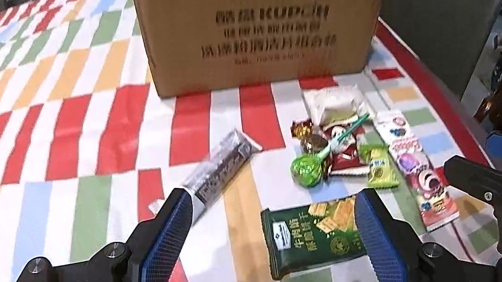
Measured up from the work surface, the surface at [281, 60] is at 3.1 cm.
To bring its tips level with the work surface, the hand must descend 8.8 cm.
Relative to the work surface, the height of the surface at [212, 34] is 7.2 cm.
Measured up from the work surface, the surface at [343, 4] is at 9.4 cm.
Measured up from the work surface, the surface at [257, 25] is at 7.6 cm.
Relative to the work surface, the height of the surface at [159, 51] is 6.2 cm.
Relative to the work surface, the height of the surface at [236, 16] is 8.8 cm.
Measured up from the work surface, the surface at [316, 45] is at 4.6 cm.
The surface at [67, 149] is 0.0 cm above the work surface.
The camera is 20.9 cm above the work surface.
